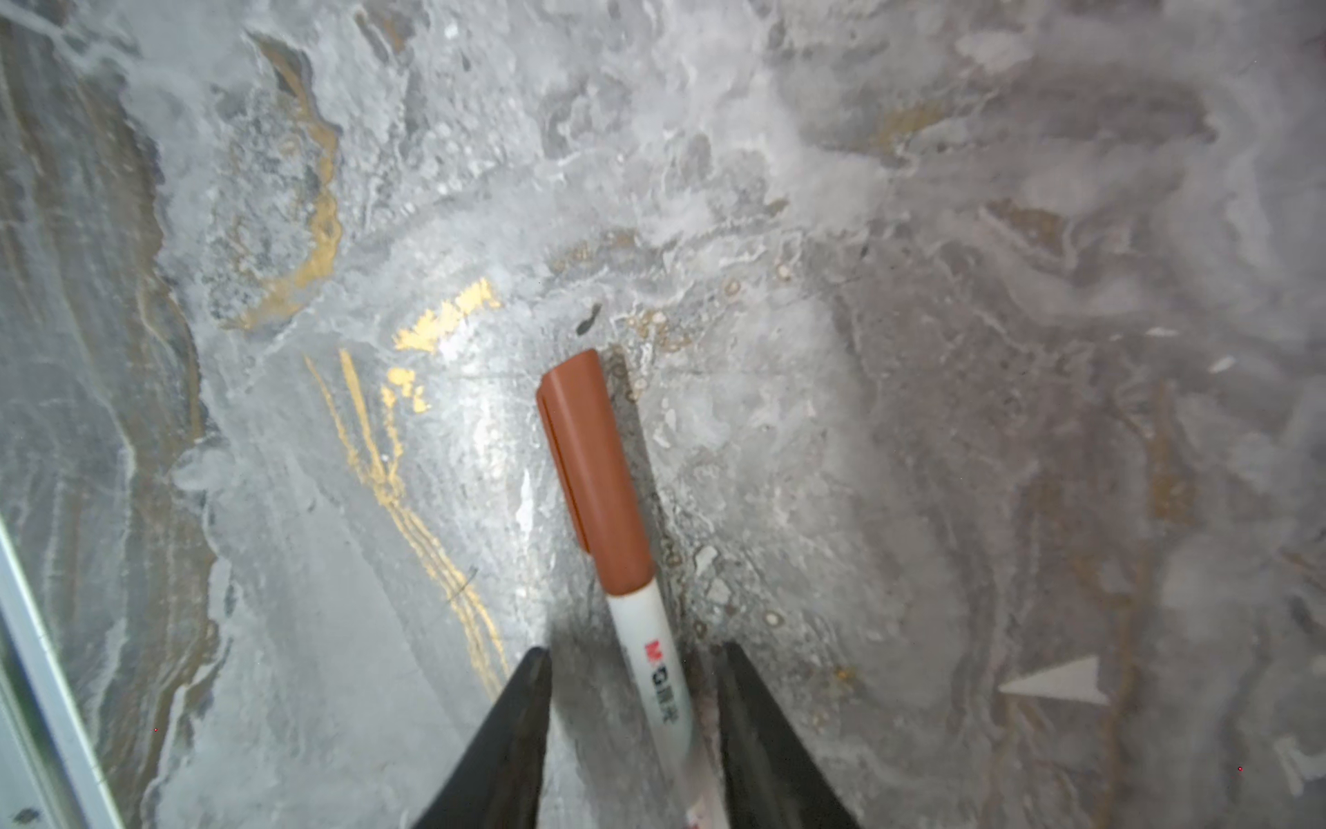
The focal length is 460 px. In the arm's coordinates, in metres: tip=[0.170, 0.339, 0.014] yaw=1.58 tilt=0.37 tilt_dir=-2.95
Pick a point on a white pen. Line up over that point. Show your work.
White pen: at (658, 689)
Going straight down, the gripper lands at: (639, 672)
Error right in the image ≈ 0.004 m
Error up in the image ≈ 0.003 m
Image right, in the arm's axes = (cos(yaw), sin(yaw)) = (cos(1.58), sin(1.58)) = (-0.009, 1.000)
Image up, in the arm's axes = (-sin(yaw), cos(yaw)) = (-1.000, -0.009)
Move = error right · image right + error up · image up = 0.004 · (-0.009, 1.000) + 0.003 · (-1.000, -0.009) = (-0.003, 0.004) m
Goal = tip + move = (0.170, 0.339) + (-0.003, 0.004) = (0.167, 0.343) m
Length of the move = √((-0.003)² + 0.004²) = 0.005 m
Lined up already (within 0.02 m)? 0.005 < 0.02, so yes
